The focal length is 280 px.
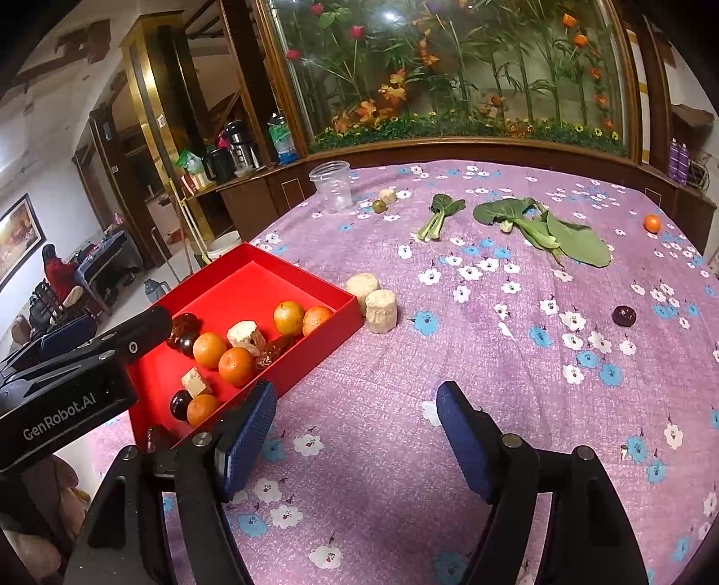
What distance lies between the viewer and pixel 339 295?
25.1 cm

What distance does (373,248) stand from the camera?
0.357 m

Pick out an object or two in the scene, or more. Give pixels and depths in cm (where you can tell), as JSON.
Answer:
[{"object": "small green fruit", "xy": [379, 206], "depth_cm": 43.7}, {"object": "dark plum", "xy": [624, 316]}, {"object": "red tray", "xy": [234, 256], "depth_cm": 37.0}, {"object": "purple flowered cloth", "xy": [449, 360], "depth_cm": 20.4}, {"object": "orange", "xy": [652, 223]}, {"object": "clear plastic cup", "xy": [335, 186]}]

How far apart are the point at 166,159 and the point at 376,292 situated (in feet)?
7.490

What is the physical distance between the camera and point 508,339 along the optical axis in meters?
0.199

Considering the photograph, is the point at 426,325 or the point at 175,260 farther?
the point at 175,260

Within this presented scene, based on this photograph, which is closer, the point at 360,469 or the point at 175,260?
the point at 360,469

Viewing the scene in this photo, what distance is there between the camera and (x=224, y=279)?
369mm

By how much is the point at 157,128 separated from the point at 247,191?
44.14 inches

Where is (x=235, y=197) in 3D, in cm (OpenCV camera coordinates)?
(-74.6, -70.0, 150.2)

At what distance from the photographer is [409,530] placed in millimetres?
118

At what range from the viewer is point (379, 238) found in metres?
0.367

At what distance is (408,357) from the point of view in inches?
8.56

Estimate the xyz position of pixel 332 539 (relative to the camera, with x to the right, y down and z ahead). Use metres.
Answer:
(-0.013, 0.135, 0.121)

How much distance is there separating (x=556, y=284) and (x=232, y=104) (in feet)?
7.135

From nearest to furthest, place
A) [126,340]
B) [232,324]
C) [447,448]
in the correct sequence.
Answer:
[126,340] < [447,448] < [232,324]

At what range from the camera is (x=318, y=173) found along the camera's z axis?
46.1cm

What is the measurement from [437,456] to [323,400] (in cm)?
9.5
